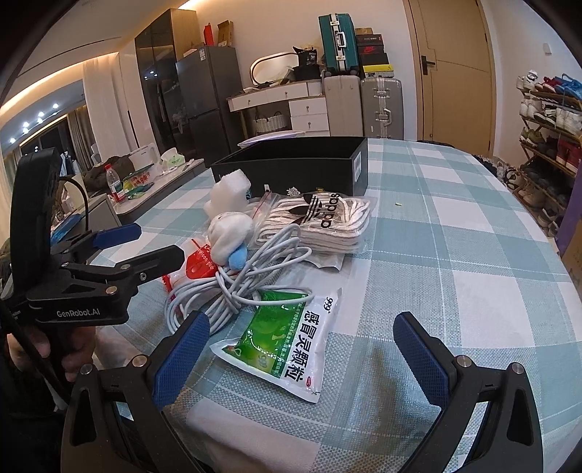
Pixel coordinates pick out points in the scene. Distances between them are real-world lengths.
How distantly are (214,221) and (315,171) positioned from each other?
0.11m

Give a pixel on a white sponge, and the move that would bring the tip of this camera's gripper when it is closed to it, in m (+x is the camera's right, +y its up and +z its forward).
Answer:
[229, 191], offset (-0.070, 0.094, 0.071)

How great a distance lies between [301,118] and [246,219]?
2.01 meters

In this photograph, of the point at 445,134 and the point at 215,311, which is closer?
the point at 215,311

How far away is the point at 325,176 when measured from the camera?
21.0 centimetres

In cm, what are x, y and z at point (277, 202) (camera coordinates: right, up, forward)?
(-2.4, 4.9, 21.8)

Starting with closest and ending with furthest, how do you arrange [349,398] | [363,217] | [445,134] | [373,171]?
[349,398], [363,217], [373,171], [445,134]

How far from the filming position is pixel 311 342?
0.418 ft

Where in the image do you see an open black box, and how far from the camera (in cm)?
(302, 167), 21.3 cm

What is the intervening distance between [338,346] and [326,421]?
0.05 meters

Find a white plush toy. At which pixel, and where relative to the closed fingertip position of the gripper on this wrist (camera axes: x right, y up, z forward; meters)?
(231, 229), offset (-0.048, 0.051, 0.014)

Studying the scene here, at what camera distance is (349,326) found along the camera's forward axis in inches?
5.60

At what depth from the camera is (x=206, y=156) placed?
2272 mm

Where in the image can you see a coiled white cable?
(236, 284)

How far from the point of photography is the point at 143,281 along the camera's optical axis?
0.12 metres

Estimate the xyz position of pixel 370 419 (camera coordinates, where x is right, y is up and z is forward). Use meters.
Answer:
(0.037, -0.090, 0.091)

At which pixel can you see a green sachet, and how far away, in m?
(287,338), 0.124 m

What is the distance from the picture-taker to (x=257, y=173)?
0.23 meters

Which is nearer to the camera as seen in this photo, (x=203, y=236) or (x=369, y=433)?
(x=369, y=433)

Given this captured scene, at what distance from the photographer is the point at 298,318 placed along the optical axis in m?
0.14

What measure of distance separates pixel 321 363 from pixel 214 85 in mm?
2514

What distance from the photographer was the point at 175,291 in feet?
0.51
